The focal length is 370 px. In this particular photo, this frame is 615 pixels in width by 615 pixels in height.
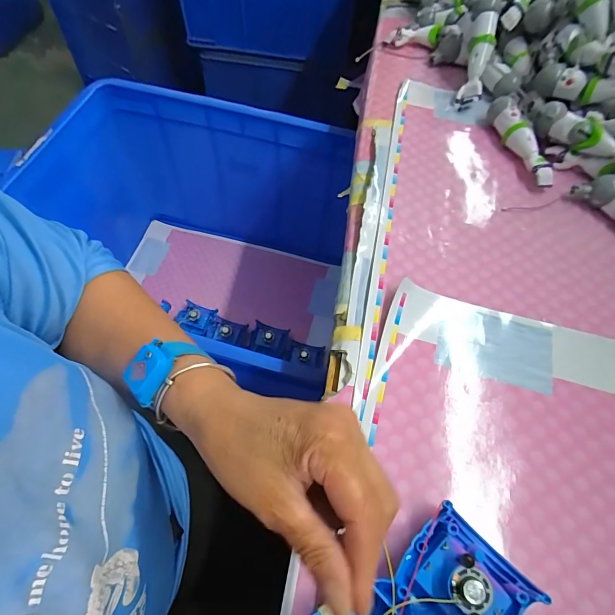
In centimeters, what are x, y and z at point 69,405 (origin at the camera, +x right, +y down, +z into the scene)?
(-14.2, 5.9, 21.2)

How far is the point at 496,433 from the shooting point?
315 millimetres

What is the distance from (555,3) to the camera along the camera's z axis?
51.3cm

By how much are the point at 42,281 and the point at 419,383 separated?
309mm

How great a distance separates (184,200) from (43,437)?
32.88 inches

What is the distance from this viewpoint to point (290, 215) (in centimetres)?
89.7

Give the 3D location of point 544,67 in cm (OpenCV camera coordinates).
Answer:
(30.4, -30.5, 50.9)

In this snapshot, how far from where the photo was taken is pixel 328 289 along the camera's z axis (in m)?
0.901

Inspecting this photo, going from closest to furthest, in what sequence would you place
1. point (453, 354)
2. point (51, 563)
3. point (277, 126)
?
point (51, 563)
point (453, 354)
point (277, 126)

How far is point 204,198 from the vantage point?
0.919 metres

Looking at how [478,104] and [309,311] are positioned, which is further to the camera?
[309,311]

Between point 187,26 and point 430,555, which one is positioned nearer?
point 430,555

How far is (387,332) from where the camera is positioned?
357mm

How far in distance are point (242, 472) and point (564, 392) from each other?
1.013 ft

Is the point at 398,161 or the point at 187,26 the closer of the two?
the point at 398,161

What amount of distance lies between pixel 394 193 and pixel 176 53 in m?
1.329

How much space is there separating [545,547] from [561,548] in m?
0.011

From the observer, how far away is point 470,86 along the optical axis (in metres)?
0.548

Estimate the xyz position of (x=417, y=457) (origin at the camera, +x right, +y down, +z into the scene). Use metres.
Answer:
(0.092, 0.127, 0.303)

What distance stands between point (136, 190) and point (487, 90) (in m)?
0.776

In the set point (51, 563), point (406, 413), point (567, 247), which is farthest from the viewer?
point (567, 247)

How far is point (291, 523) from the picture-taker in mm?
178

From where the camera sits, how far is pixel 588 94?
1.609 ft
